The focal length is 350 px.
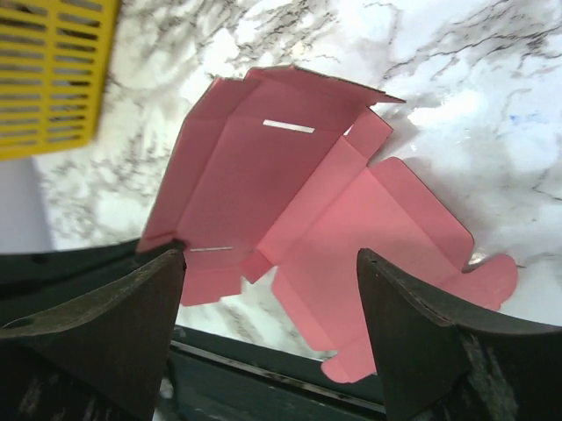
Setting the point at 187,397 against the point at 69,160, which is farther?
the point at 69,160

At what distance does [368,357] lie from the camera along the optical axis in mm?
234

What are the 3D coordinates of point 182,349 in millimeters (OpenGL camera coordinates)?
(-121, -164, -410)

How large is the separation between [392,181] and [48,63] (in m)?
0.36

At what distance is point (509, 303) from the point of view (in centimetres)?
18.0

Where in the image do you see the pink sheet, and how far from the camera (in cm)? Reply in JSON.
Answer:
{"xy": [290, 202], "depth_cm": 25.3}

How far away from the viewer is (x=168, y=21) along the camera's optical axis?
0.32 metres

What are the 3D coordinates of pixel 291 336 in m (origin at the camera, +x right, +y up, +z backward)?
(0.007, -0.103, -0.287)

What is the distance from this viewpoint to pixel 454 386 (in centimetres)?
6.5

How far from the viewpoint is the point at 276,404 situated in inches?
12.43

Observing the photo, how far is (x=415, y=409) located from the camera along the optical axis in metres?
0.09

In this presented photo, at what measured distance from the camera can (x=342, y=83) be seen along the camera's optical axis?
160 millimetres

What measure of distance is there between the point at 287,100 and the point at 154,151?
0.25 m

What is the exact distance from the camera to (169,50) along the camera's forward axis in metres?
0.32

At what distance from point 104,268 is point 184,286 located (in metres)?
0.07

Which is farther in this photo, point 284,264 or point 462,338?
point 284,264

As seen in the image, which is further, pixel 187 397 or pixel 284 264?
pixel 187 397

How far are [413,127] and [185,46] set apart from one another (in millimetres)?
221
